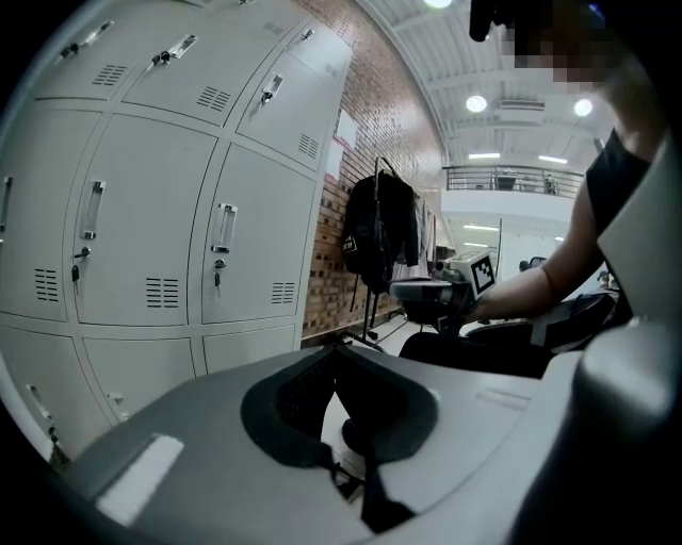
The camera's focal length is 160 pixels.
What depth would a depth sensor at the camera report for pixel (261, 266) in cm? 37.7 centimetres
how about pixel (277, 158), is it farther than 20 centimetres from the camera Yep
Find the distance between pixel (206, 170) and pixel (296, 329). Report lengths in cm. 48.5 centimetres
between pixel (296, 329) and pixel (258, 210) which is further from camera Pixel (296, 329)
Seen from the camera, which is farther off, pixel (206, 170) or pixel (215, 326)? Pixel (215, 326)
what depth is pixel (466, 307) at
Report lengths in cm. 22.6 centimetres
